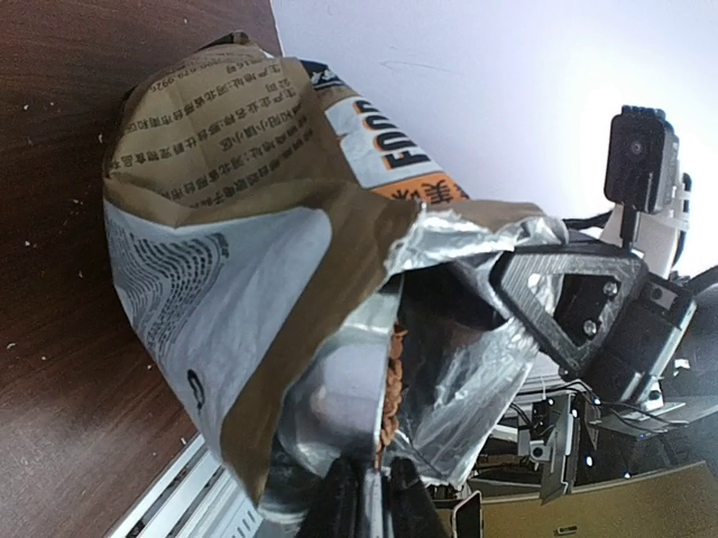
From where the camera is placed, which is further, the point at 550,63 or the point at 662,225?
the point at 550,63

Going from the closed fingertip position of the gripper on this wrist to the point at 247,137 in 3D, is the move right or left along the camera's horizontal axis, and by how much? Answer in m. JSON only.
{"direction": "left", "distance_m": 0.056}

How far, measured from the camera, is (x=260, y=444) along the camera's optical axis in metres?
0.095

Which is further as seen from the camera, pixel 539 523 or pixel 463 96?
pixel 539 523

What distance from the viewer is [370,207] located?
0.112 m

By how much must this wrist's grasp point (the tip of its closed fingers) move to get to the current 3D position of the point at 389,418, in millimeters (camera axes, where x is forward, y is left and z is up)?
(18, -5, 10)

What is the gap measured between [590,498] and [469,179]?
271.8 centimetres

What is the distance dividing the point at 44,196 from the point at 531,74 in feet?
2.135

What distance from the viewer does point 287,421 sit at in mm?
96

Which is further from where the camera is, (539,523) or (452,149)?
(539,523)

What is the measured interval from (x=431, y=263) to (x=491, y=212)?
0.117 feet

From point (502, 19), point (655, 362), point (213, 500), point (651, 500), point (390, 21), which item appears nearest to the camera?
point (655, 362)

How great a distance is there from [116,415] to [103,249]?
115mm

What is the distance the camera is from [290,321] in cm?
10.7

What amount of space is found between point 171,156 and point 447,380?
170 millimetres

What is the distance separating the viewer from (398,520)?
66 mm

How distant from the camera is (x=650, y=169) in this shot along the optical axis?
0.469 ft

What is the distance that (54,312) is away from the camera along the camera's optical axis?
0.176 metres

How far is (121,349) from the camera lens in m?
0.223

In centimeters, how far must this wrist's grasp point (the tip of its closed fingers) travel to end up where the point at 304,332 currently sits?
4.4

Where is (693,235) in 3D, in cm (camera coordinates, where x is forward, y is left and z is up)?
(52.3, -60.8, 8.3)

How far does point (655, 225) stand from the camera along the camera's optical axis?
0.523ft

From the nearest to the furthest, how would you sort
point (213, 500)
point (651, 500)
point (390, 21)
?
1. point (213, 500)
2. point (390, 21)
3. point (651, 500)

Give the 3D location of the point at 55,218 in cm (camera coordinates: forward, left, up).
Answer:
(18.2, 20.0, 4.0)

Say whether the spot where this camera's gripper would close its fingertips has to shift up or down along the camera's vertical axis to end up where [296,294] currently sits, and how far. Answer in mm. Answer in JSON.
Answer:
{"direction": "up", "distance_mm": 49}

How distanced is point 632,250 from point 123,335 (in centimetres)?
32.4

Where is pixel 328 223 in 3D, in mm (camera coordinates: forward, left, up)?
(115, 13, 17)
